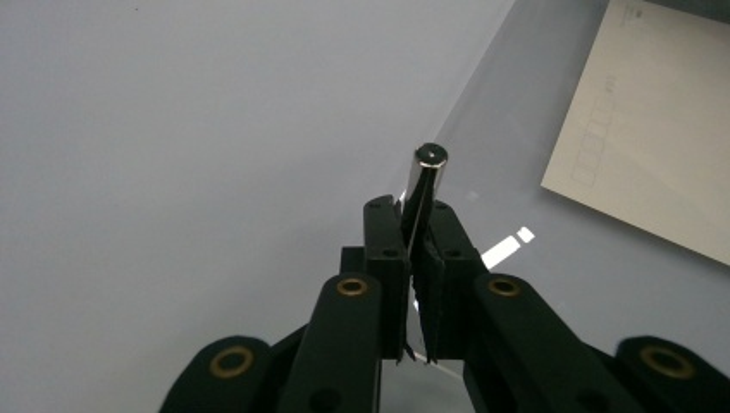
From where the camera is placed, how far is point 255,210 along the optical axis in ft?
0.49

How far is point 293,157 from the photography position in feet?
0.55

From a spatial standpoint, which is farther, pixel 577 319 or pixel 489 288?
pixel 577 319

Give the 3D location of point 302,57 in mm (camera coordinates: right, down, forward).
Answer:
(-35, -84, 211)

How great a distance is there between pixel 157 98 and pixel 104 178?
52mm

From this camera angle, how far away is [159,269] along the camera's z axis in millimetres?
134

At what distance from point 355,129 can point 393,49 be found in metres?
0.07

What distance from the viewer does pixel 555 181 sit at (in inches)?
6.39

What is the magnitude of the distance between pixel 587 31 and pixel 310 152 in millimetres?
200

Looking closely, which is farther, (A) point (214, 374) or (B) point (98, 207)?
(B) point (98, 207)

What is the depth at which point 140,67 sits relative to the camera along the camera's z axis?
0.20 metres

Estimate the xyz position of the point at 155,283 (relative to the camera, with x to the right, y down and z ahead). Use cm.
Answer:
(-7.3, 2.7, 13.1)

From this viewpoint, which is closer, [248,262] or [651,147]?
[248,262]

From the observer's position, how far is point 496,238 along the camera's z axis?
14.4 cm

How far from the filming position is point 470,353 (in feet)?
0.25

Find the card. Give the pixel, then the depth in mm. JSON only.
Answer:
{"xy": [655, 136], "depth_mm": 180}

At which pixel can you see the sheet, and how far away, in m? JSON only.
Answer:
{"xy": [622, 143], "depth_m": 0.177}

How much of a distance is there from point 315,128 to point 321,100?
0.02m

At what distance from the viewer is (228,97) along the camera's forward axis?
19.0cm
